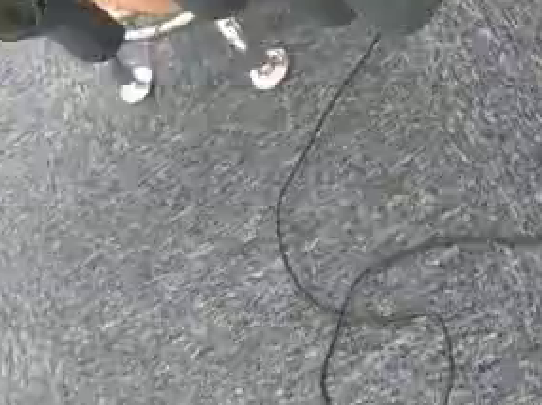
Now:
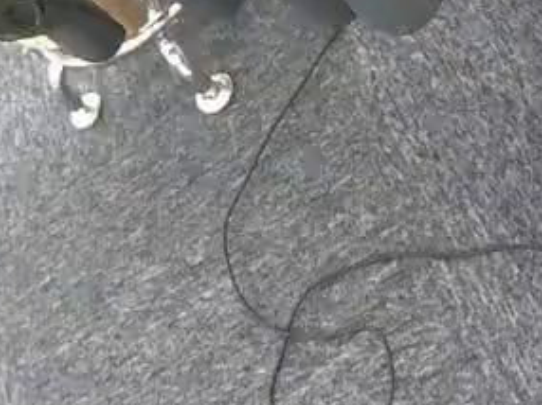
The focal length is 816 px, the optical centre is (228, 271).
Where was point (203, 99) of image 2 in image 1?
[258, 74]
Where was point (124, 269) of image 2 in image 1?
[172, 247]
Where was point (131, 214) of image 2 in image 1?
[181, 191]
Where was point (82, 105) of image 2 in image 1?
[133, 79]
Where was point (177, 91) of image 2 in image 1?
[231, 66]
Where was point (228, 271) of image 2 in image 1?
[280, 251]
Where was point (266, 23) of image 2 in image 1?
out of view
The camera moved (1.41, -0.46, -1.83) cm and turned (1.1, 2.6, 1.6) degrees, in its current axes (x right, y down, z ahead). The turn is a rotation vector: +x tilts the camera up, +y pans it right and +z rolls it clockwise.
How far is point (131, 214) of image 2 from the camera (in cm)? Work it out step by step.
Same point in image 1: (181, 191)
Lens distortion: small
With the camera's turn undone = (181, 191) rotated by (-1.1, -2.6, -1.6) degrees = (142, 208)
Shift in x = 142 − 131 = 11 px
Pixels from centre = 142 − 228 = -86 px
Depth = (focal length × move right − pixels from centre × move ahead) ÷ shift = (816 × 1.41 − (-86) × (-1.83)) ÷ 11 = (1150.56 − 157.38) ÷ 11 = 993.18 ÷ 11 = 90.3 cm
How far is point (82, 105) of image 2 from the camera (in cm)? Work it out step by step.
Same point in image 1: (133, 79)
Lens distortion: small
With the camera's turn undone = (133, 79) rotated by (-1.1, -2.6, -1.6) degrees = (91, 98)
Shift in x = 91 − 82 = 9 px, too small to triangulate
Depth ≈ 101.2 cm
